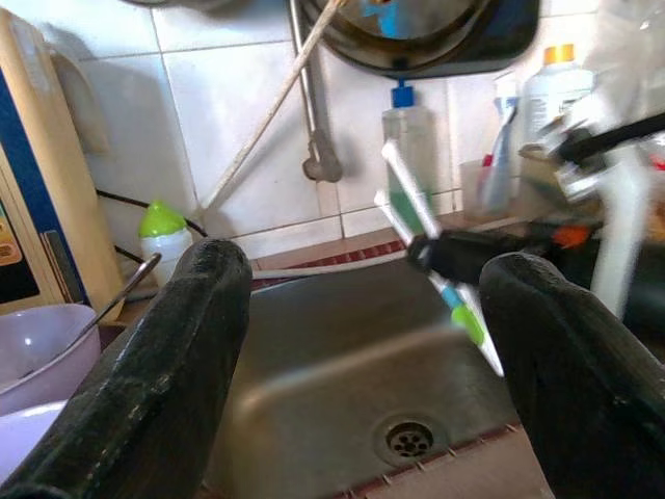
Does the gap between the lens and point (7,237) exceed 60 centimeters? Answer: no
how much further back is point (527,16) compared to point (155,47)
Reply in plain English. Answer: About 9.9 centimeters further away.
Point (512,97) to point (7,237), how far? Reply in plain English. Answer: It's about 58.9 centimeters.
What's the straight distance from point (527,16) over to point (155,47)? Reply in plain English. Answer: 50.5 centimeters
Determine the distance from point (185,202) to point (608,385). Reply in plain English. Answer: About 54.3 centimeters apart.
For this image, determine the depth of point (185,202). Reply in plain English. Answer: Around 54.4 centimeters.
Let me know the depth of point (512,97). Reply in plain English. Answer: Looks like 56.4 centimeters.
